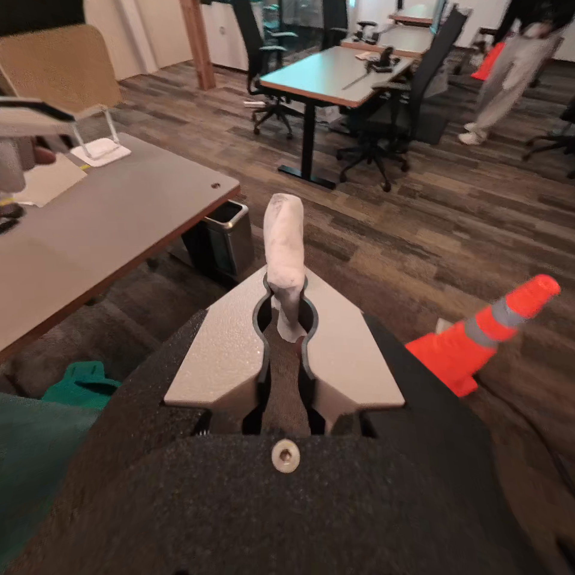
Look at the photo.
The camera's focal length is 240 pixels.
A string stretched from point (x=391, y=382) to point (x=1, y=151) would measure 0.314 m.
The distance between the lens and point (x=82, y=67) is 0.825 m.
The camera is separated from point (x=478, y=357) by 0.858 m.
